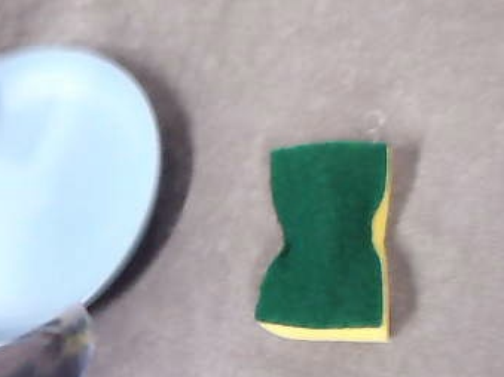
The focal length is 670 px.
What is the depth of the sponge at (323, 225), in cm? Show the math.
True size ≈ 10.5 cm
Opposite edges: (322, 340), (324, 141)
Size in pixels = √((324 − 322)² + (340 − 141)²) = 199 px
Depth = focal length × true size / size in pixels = 670 × 10.5 / 199 = 35.4 cm
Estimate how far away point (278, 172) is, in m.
0.363
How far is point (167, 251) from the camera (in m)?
0.408
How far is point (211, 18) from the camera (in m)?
0.466
